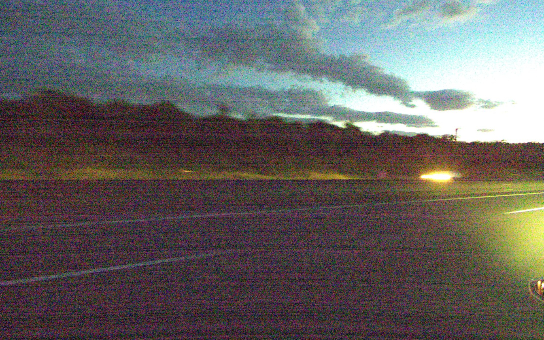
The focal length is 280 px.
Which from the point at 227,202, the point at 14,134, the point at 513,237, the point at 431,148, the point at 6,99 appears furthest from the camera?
the point at 431,148

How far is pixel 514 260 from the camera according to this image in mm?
4814

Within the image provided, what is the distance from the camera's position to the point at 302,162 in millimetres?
40395

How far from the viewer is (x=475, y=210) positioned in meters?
10.8

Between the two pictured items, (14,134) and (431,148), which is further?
(431,148)

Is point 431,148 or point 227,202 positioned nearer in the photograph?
point 227,202

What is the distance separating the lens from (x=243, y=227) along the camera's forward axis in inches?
271

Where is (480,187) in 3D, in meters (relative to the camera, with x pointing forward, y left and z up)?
(20.61, -15.25, -1.09)

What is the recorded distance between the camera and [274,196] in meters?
11.4

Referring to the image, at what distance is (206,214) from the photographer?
8.55m

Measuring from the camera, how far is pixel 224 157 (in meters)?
35.1

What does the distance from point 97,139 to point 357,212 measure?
1153 inches

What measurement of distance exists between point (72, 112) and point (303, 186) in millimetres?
30308

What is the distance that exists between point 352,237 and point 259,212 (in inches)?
148

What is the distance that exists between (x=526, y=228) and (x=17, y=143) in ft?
117

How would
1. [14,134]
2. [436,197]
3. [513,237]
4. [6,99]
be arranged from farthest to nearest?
[6,99] → [14,134] → [436,197] → [513,237]

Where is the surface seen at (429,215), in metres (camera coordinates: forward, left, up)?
(9.35, -5.20, -1.41)

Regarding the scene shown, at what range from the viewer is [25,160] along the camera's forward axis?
2410 centimetres

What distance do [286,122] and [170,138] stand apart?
1724 centimetres

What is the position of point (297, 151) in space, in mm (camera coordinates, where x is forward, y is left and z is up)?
(41934, -3519, 2994)

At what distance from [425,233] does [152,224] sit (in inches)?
264

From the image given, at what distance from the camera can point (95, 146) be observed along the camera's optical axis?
28.8m
